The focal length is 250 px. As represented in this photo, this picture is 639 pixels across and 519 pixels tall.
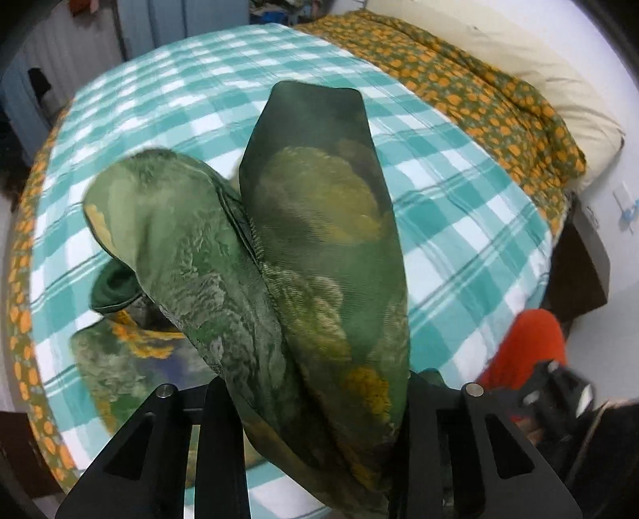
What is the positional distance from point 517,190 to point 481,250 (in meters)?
0.290

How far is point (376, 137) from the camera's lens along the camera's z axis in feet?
1.580

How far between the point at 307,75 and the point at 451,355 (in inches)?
32.37

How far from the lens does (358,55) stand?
731mm

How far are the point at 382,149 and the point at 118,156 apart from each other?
0.651 m

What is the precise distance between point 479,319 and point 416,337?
120 millimetres

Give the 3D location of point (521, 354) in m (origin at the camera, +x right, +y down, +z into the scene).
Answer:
(0.298, 0.131, 0.250)

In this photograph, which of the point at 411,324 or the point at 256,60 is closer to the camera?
the point at 411,324

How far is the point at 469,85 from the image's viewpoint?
22.84 inches

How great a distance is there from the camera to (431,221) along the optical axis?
39.1 centimetres

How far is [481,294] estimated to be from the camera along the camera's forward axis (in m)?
0.338

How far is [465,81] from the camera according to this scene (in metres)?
0.584

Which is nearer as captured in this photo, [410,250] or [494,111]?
[410,250]

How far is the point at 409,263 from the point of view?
35.7 cm

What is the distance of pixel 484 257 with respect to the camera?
363 mm

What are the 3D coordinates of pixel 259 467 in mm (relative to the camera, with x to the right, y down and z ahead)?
(-72, 254, 225)

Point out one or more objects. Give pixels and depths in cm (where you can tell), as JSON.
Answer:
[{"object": "large green garment", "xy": [320, 248]}, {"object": "orange-flowered quilt", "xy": [499, 108], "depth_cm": 53.9}, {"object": "red trouser leg", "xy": [527, 343]}, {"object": "teal checked sheet", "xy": [459, 208], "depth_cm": 41.1}, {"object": "cream pillow", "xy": [531, 68]}]

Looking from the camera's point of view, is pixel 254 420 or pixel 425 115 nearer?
pixel 254 420
